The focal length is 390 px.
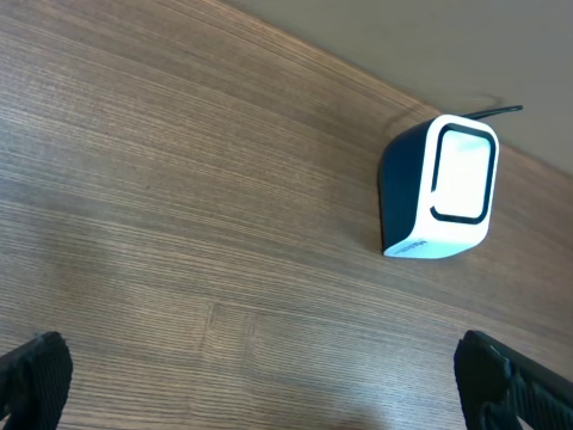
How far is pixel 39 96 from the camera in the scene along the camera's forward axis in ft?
0.931

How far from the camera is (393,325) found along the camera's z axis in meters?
0.373

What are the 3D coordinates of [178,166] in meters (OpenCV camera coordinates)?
(-0.090, -0.040, 0.319)

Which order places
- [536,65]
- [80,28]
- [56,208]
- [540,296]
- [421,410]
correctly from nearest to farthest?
[56,208] < [80,28] < [421,410] < [536,65] < [540,296]

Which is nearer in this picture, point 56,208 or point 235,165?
point 56,208

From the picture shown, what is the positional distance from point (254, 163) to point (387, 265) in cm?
16.5

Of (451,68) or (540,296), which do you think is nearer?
(451,68)

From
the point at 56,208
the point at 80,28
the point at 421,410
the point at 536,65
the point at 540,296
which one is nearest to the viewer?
the point at 56,208

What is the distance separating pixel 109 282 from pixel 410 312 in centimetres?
27.8

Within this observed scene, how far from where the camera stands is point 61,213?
271 millimetres

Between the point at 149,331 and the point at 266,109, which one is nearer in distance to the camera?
the point at 149,331

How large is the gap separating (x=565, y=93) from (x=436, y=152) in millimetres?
211

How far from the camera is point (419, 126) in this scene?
353mm

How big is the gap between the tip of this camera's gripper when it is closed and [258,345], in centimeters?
22.8

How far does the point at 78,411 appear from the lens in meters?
0.245

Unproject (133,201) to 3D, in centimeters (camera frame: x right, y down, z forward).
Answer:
(-12.0, -1.1, 29.5)

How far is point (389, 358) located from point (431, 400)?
0.060 metres

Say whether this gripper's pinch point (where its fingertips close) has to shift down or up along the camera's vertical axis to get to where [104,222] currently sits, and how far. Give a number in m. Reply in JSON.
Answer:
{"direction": "up", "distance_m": 0.028}

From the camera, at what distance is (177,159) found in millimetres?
320

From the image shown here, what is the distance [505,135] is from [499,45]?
0.537ft

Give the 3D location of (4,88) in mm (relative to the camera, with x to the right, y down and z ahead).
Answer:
(-210, -94, 274)

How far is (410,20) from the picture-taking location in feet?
1.227

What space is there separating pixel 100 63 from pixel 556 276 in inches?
22.36

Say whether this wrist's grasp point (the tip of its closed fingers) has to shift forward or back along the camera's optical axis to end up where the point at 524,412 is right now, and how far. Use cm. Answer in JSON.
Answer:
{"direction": "back", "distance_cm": 2.2}

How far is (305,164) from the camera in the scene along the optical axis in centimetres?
37.5

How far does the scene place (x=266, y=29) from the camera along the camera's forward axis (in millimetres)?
396

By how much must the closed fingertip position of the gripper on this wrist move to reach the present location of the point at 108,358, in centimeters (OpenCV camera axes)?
(-11.8, 6.6, 16.6)
